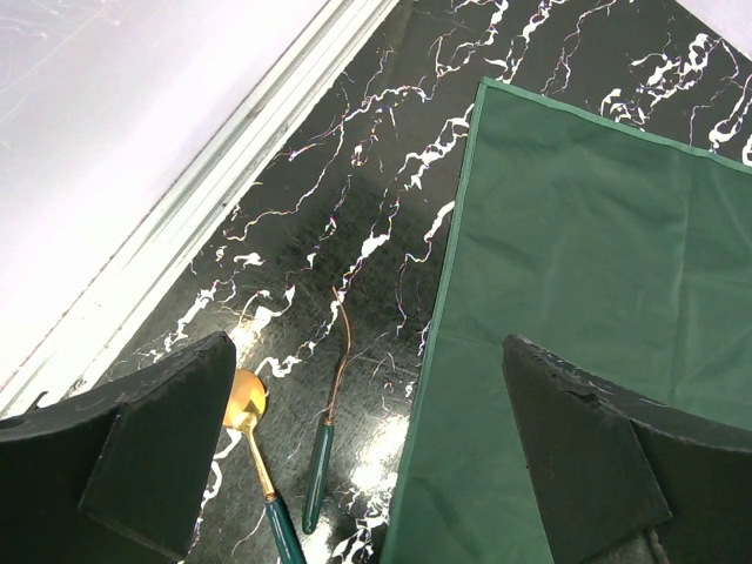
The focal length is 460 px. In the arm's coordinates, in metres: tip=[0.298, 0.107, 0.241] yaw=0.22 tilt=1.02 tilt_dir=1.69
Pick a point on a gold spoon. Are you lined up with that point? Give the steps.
Gold spoon: at (247, 405)
Going straight down, the gripper lands at: (329, 350)
Gap right in the image ≈ -0.062 m
Gap up in the image ≈ -0.043 m
Image right, in the arm's axes = (cos(yaw), sin(yaw)) = (cos(0.22), sin(0.22)) = (0.976, 0.218)
Image up, in the arm's axes = (-sin(yaw), cos(yaw)) = (-0.218, 0.976)
Move = gap right × image right + gap up × image up = -0.062 × (0.976, 0.218) + (-0.043) × (-0.218, 0.976) = (-0.051, -0.055) m
New position = tip + move = (0.298, 0.107) + (-0.051, -0.055) = (0.247, 0.052) m
Length of the move = √((-0.051)² + (-0.055)²) = 0.075 m
Lined up (within 0.02 m)? 0.075 ≥ 0.02, so no
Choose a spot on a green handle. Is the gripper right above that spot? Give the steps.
Green handle: at (324, 434)
Going straight down, the gripper lands at: (329, 350)
Gap right in the image ≈ -0.002 m
Gap up in the image ≈ -0.065 m
Image right, in the arm's axes = (cos(yaw), sin(yaw)) = (cos(0.22), sin(0.22)) = (0.976, 0.218)
Image up, in the arm's axes = (-sin(yaw), cos(yaw)) = (-0.218, 0.976)
Move = gap right × image right + gap up × image up = -0.002 × (0.976, 0.218) + (-0.065) × (-0.218, 0.976) = (0.012, -0.064) m
New position = tip + move = (0.298, 0.107) + (0.012, -0.064) = (0.310, 0.043) m
Length of the move = √(0.012² + (-0.064)²) = 0.065 m
Lined up (within 0.02 m)? 0.065 ≥ 0.02, so no
